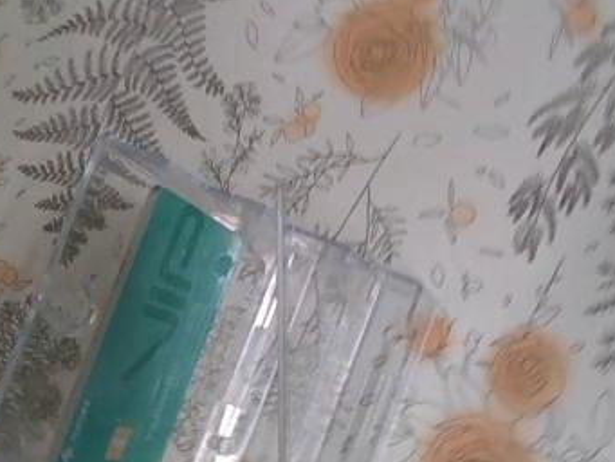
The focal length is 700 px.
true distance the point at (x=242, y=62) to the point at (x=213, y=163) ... 4.7 centimetres
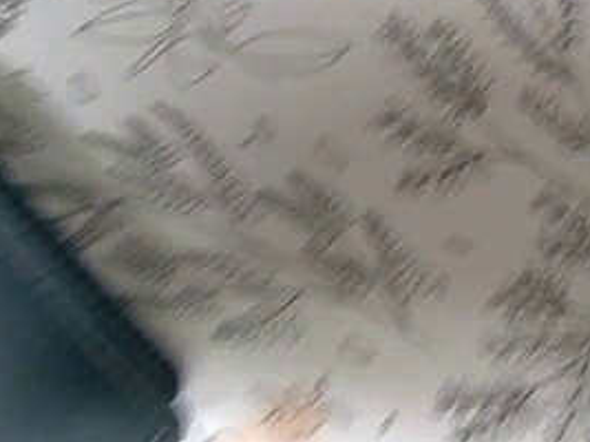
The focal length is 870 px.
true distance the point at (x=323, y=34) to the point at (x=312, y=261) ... 4.3 centimetres
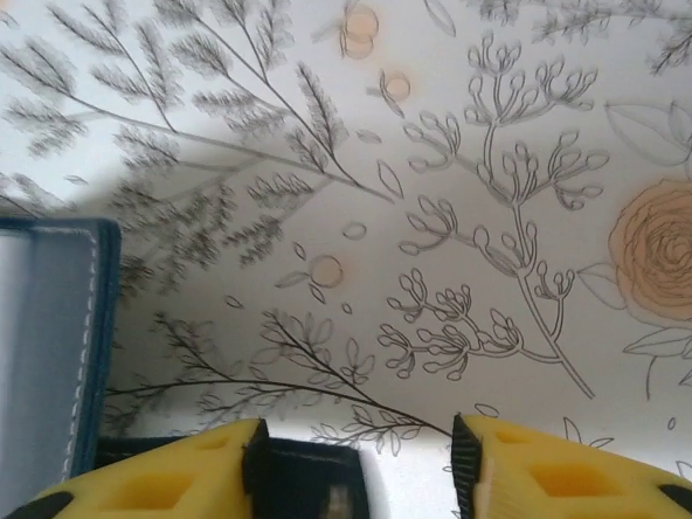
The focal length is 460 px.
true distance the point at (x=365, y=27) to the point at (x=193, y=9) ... 4.9 centimetres
